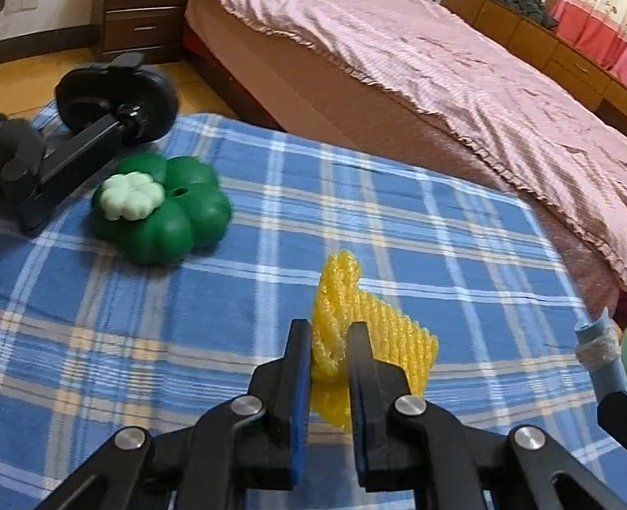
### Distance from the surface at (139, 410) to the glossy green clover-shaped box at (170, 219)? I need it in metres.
0.111 metres.

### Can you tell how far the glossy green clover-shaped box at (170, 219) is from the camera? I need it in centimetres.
21.8 centimetres.

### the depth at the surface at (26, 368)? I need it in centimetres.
15.4 centimetres.

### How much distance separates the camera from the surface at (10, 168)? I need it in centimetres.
16.9 centimetres.

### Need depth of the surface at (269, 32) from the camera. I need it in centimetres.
107.3 centimetres.

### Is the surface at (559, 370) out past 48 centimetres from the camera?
No.

